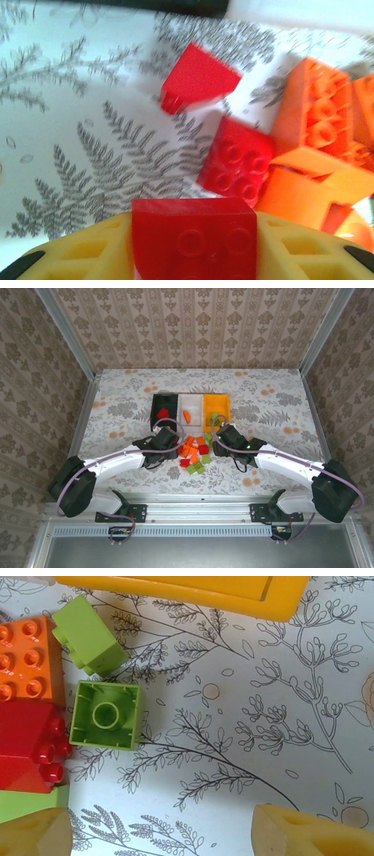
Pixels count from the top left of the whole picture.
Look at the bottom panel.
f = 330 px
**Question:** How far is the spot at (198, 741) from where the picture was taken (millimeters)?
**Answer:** It's roughly 177mm from the lens.

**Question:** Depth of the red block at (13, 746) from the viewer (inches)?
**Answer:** About 5.4in from the camera.

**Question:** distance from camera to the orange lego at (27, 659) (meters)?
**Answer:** It's about 0.163m away.

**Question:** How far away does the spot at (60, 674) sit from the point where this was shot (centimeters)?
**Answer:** 17.6cm from the camera.

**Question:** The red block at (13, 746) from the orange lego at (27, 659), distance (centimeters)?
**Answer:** Looks like 5.0cm.

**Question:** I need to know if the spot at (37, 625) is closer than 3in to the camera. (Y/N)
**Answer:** N

